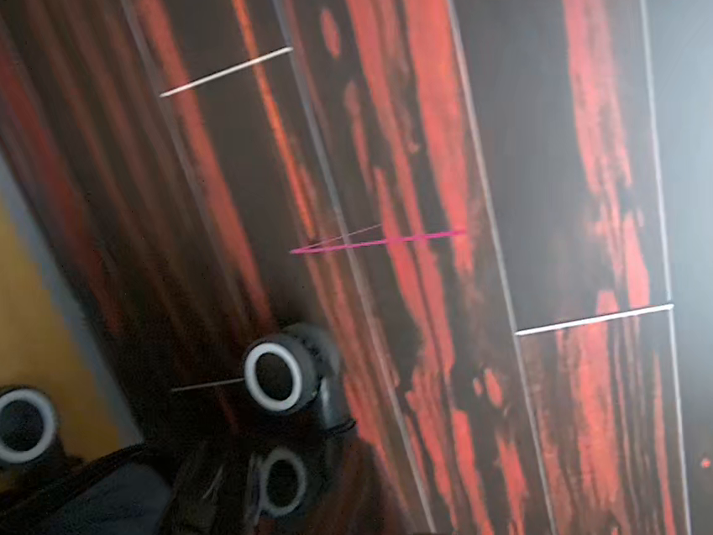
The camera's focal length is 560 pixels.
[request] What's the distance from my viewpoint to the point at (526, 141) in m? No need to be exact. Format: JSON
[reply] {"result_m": 0.39}
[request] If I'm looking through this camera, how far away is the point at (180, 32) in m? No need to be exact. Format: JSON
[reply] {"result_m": 0.43}
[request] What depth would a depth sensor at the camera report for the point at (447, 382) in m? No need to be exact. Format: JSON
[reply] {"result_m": 0.47}
